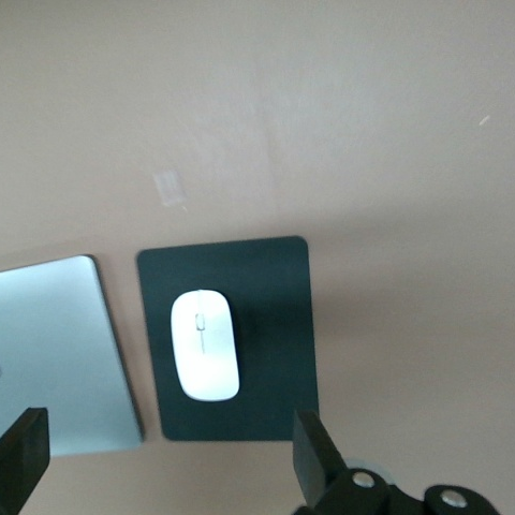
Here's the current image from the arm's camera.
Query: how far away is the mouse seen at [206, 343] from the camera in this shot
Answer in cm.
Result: 39.8 centimetres
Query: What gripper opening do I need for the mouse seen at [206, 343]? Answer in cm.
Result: 6.0 centimetres
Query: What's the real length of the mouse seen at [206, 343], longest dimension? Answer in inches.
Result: 4.5 inches
